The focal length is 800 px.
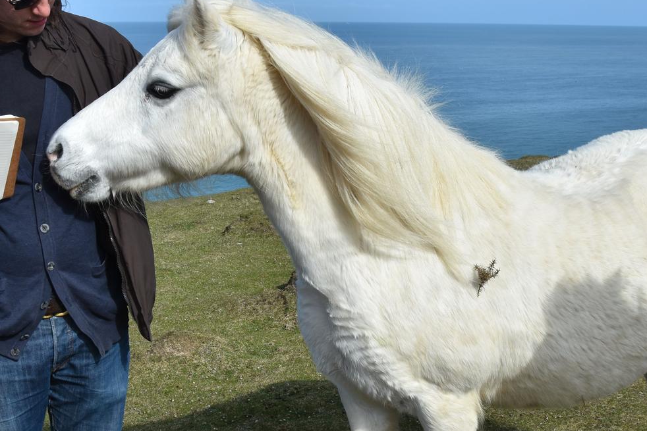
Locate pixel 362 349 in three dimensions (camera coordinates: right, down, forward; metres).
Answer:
(0.14, 0.48, 2.84)

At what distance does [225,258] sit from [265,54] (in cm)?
642

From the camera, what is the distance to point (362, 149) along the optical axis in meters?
2.65

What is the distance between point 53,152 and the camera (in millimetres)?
2551

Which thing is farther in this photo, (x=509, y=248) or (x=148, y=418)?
(x=148, y=418)

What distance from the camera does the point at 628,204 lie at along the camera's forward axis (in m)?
3.30

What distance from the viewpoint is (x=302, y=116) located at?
9.01 ft

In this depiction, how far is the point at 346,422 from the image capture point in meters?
5.01

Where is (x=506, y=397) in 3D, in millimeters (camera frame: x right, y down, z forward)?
(749, 741, 3218)

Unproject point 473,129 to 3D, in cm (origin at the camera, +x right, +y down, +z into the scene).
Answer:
(622, -351, 3372)

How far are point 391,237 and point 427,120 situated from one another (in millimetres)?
437

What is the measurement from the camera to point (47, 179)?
2.65 meters

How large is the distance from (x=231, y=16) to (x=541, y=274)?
147 centimetres

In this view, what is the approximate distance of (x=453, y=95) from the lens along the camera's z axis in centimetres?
4901

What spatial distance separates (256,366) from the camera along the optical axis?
5.95m

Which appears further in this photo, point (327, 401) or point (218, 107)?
point (327, 401)

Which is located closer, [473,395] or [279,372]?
[473,395]

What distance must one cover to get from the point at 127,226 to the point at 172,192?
0.24 meters

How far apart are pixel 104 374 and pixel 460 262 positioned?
4.34ft

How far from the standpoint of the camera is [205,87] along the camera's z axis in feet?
8.65

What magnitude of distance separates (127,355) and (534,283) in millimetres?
1553
